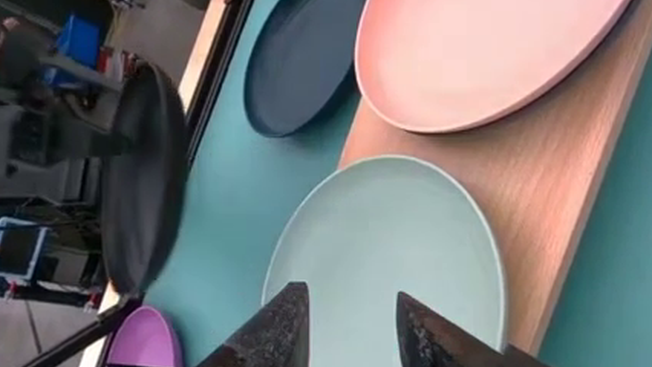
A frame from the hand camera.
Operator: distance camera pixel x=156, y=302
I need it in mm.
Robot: 648 millimeters
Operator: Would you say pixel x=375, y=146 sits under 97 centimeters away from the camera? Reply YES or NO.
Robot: YES
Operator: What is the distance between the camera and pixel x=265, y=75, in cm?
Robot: 59.0 centimeters
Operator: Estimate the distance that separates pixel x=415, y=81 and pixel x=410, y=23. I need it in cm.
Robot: 5.3 centimeters
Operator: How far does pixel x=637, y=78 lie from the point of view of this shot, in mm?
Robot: 274 millimeters
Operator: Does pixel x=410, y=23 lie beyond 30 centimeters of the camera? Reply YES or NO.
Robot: YES
